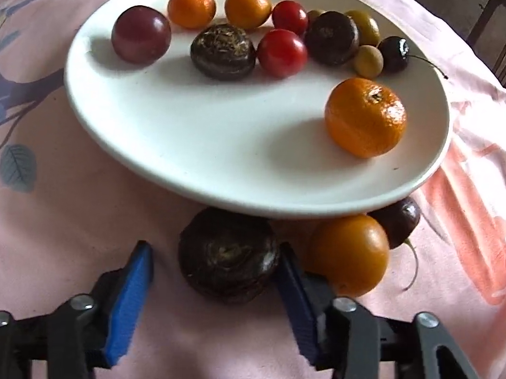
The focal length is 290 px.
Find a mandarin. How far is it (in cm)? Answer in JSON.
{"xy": [365, 116], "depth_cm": 12.7}
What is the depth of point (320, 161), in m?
0.148
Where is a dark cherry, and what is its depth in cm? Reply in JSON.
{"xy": [398, 221], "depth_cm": 11.2}
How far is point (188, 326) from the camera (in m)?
0.109
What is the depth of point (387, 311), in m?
0.111
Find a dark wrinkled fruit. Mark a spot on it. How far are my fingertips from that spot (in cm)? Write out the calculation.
Where the fingertips would meet: pixel (211, 248), depth ≈ 13.1 cm
Dark wrinkled fruit: pixel (227, 254), depth ≈ 10.5 cm
Ahead = object depth - fingertip depth = 10.5 - 13.1 = -2.6 cm
Right of the fingertips ≈ 0.6 cm
Down from the fingertips ≈ -0.5 cm
Distance = √(ahead² + right² + down²) = √((-2.6)² + 0.6² + (-0.5)²) = 2.7 cm
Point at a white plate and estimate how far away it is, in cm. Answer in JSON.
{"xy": [212, 136], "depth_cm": 15.5}
